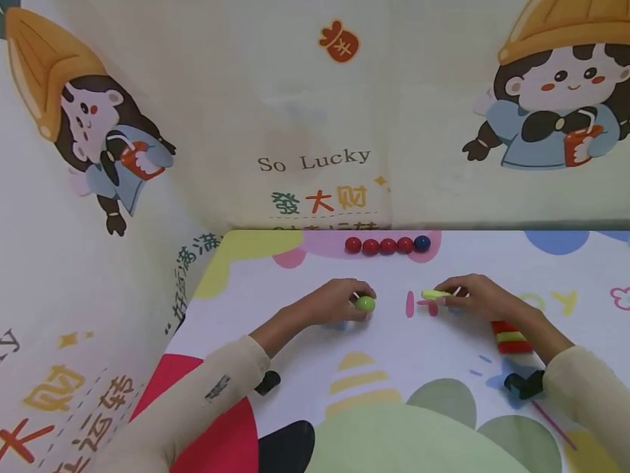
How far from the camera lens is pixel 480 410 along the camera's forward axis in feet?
1.552

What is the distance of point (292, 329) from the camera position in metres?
0.494

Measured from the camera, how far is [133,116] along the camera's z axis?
2.245ft

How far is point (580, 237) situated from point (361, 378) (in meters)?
0.528

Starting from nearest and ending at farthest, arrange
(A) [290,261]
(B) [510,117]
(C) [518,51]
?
(C) [518,51]
(B) [510,117]
(A) [290,261]

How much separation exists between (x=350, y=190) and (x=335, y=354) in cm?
35.3

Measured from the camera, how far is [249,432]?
0.515 metres

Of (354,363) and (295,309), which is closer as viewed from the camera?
(295,309)

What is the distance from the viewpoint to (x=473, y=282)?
507 millimetres

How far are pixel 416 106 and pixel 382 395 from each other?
1.720ft

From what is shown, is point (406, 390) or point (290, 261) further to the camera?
point (290, 261)

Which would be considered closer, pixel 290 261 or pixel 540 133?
pixel 540 133

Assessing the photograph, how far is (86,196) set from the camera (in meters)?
0.584

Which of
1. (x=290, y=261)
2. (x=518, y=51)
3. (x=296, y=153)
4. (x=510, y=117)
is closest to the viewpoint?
(x=518, y=51)

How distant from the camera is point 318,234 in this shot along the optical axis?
79.7 cm

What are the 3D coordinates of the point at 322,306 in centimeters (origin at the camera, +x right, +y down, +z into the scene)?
(1.2, 11.3, 51.3)

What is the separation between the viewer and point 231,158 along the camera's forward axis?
0.701 meters

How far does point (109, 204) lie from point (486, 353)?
2.176ft

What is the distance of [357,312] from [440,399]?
188mm

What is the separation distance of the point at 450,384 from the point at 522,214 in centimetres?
42.2

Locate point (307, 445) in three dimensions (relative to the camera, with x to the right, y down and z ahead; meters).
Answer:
(-0.009, 0.318, 0.493)

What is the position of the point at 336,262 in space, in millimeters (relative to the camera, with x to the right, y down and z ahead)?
(43, 58, 717)

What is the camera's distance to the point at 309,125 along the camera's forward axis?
62.0 centimetres
